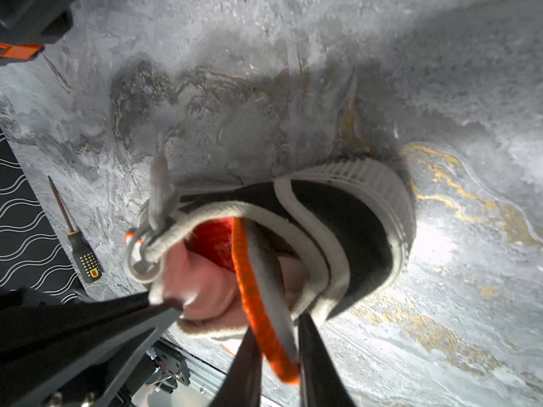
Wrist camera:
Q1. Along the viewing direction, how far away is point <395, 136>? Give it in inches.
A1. 5.0 inches

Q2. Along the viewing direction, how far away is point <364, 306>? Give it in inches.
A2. 7.1 inches

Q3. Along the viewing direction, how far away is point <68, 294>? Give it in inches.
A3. 23.3 inches

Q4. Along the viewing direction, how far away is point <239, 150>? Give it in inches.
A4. 7.2 inches

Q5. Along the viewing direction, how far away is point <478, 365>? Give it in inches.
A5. 6.0 inches

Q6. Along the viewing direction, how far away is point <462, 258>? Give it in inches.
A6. 5.2 inches

